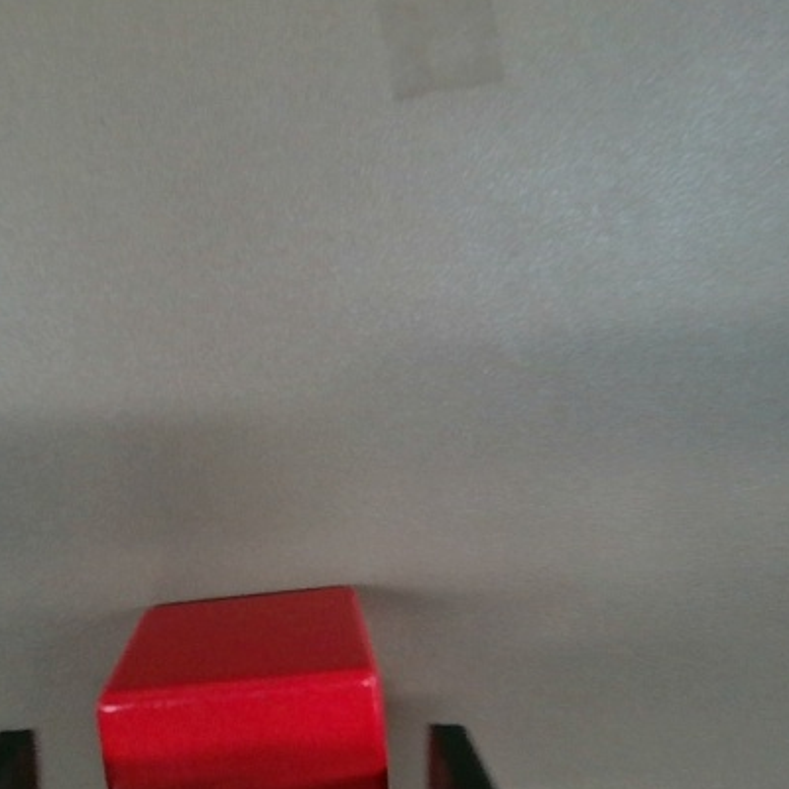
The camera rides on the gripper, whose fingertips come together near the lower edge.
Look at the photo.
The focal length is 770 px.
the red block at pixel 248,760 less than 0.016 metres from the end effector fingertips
No.
